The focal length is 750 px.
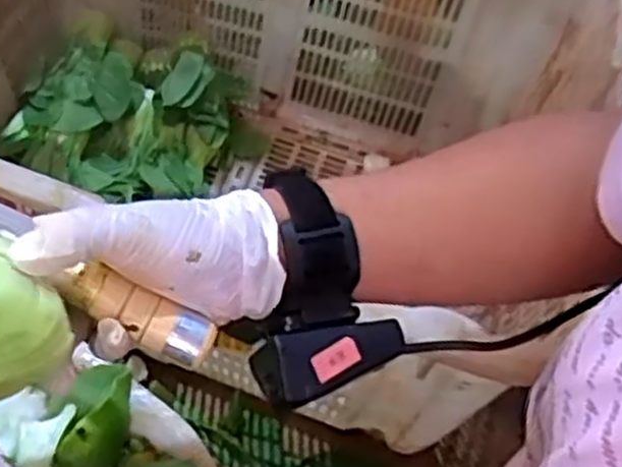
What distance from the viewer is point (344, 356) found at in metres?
0.369

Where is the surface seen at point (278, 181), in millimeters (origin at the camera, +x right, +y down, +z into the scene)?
(-16, -26, 374)

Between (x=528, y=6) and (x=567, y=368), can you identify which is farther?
(x=528, y=6)

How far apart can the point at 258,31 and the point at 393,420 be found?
506mm

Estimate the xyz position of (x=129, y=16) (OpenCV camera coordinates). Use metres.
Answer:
(-0.248, -0.300, 0.996)

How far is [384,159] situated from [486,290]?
633 mm

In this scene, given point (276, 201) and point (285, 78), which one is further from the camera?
point (285, 78)

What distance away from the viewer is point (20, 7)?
0.915 m

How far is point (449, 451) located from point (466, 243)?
0.509 meters

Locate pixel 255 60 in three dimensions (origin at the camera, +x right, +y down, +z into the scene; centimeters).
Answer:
(-7.4, -23.5, 100.9)

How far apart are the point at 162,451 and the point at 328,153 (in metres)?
0.614

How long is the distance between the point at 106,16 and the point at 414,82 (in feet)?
1.391

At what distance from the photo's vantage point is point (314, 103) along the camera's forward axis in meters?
1.028

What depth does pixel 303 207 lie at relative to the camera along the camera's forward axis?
365 millimetres

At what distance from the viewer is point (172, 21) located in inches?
39.01

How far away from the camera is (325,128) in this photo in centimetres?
102.7

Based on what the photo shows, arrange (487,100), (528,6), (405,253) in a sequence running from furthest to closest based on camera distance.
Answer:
(487,100)
(528,6)
(405,253)

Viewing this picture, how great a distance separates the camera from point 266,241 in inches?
13.69

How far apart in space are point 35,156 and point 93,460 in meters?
0.502

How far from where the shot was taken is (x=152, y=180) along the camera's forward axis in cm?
90.1

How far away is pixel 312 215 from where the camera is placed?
0.363 m

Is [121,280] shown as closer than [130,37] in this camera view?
Yes

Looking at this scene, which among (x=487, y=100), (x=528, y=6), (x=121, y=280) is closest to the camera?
(x=121, y=280)
